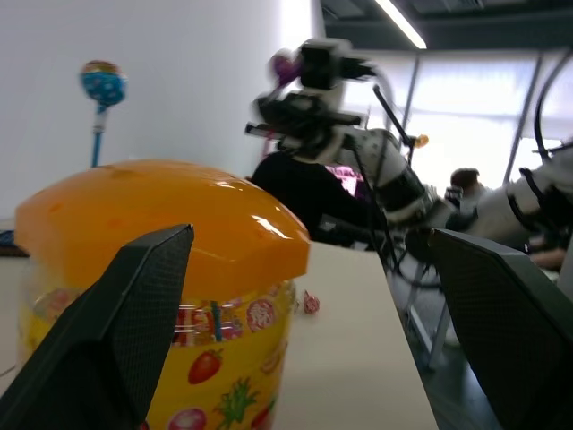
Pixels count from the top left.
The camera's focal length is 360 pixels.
depth reading for point (95, 236): 12.5cm
nearest pick (point (123, 333), point (127, 203)): point (123, 333)
depth reading for point (259, 340): 15.2cm
farther from lens, point (231, 193) or point (119, 288): point (231, 193)
